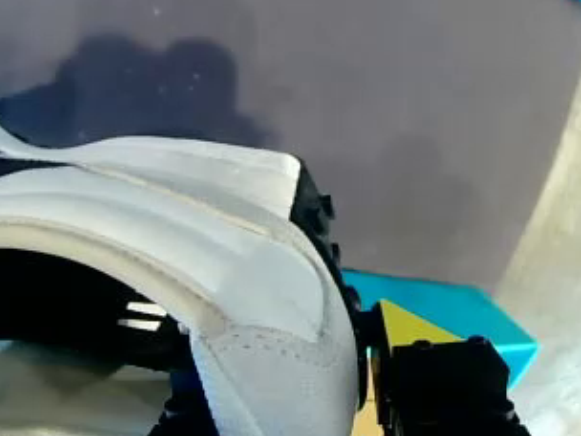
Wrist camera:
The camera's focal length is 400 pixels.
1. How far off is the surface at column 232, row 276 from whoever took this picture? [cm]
The depth is 8.3 cm.
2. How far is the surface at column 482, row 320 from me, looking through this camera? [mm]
I'd say 411 mm.
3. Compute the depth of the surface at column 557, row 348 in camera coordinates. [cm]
About 207.4 cm.
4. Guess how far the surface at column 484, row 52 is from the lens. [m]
0.367 m, roughly.
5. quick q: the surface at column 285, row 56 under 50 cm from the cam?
Yes.
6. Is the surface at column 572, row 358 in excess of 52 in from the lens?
Yes.
